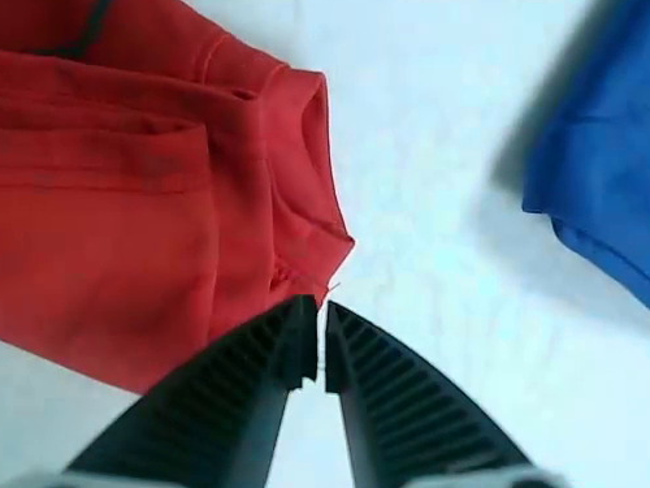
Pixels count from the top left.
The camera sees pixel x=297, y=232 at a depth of 19.3 cm.
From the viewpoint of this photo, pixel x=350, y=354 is 11.1 cm away.
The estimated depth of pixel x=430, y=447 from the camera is 8.7 cm.
